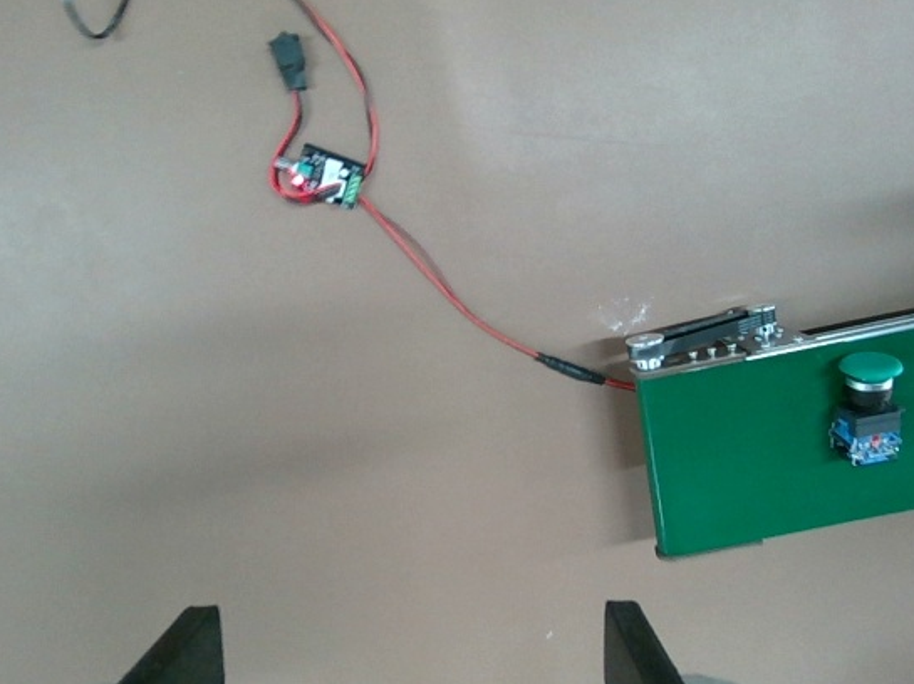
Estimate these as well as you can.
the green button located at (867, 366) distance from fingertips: 0.432 metres
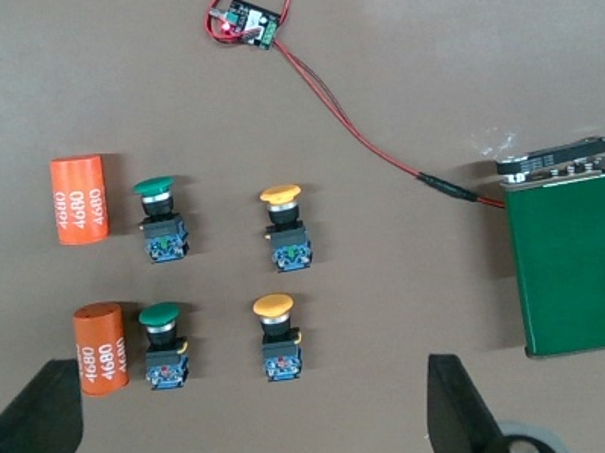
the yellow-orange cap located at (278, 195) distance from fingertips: 0.387 metres
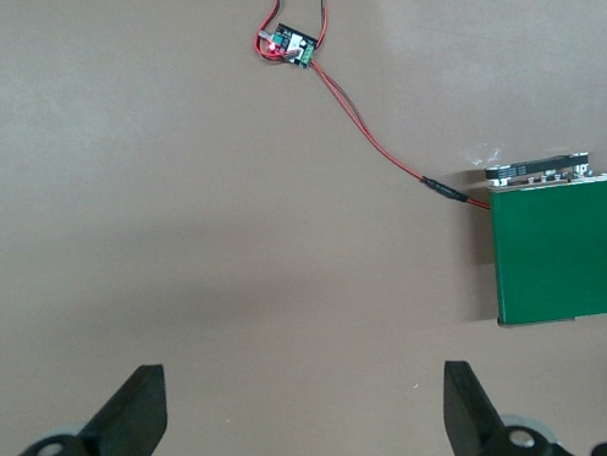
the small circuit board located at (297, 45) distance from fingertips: 0.442 metres
